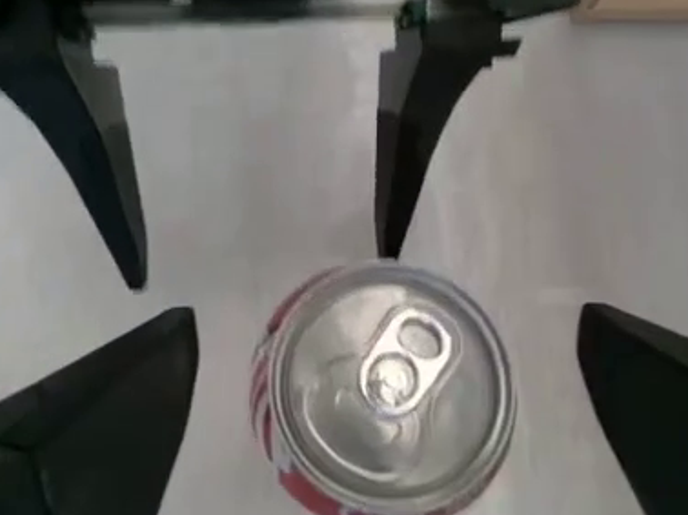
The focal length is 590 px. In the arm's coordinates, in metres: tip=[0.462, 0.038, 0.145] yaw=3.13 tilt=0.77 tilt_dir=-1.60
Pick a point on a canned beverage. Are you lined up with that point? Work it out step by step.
Canned beverage: at (383, 392)
Going straight down, the gripper lands at: (384, 360)
Gap right in the image ≈ -0.001 m
Gap up in the image ≈ -0.006 m
Image right, in the arm's axes = (cos(yaw), sin(yaw)) = (cos(3.13), sin(3.13)) = (-1.000, 0.012)
Image up, in the arm's axes = (-sin(yaw), cos(yaw)) = (-0.012, -1.000)
Move = gap right · image right + gap up · image up = -0.001 · (-1.000, 0.012) + (-0.006) · (-0.012, -1.000) = (0.001, 0.006) m
Target = tip + move = (0.462, 0.038) + (0.001, 0.006) = (0.463, 0.044) m
Length of the move = √(0.001² + 0.006²) = 0.006 m
Lined up (within 0.02 m)? 0.006 < 0.02, so yes
